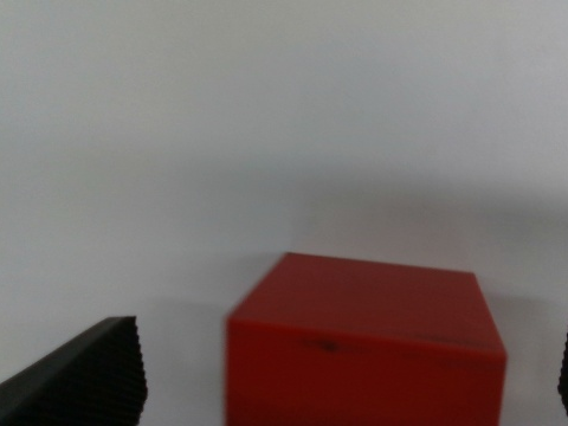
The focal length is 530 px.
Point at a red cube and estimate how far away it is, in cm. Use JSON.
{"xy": [363, 343], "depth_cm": 11.0}
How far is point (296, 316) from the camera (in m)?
0.116
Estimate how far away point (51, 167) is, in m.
0.154
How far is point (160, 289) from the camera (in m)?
0.157
